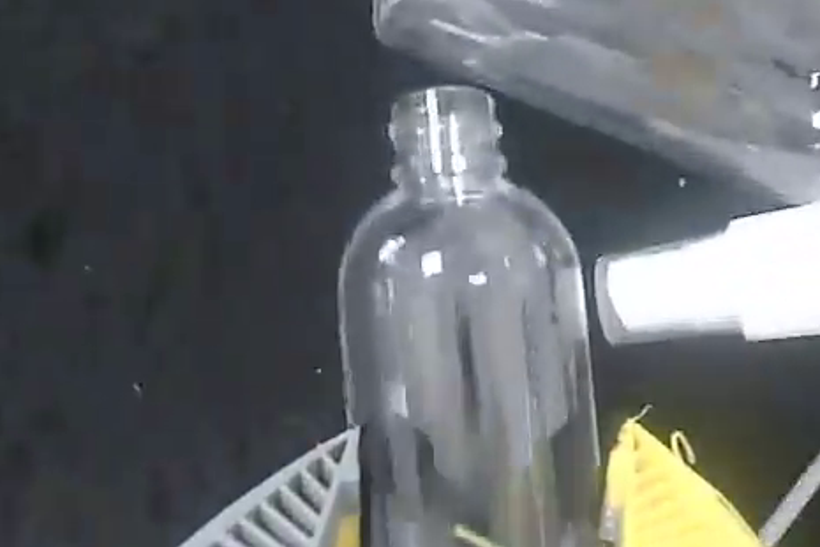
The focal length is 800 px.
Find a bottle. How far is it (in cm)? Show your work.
Position in the image: (462, 300)
Opposite edges: (360, 443), (594, 424)
Span in pixels = √((594 − 360)² + (443 − 424)²) = 235 px
Physical span ≈ 3.7 cm
Distance = focal length × physical span / span in pixels = 800 × 3.7 / 235 = 12.6 cm
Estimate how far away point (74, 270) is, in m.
0.16
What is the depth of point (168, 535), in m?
0.16
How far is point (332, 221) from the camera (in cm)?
16.2
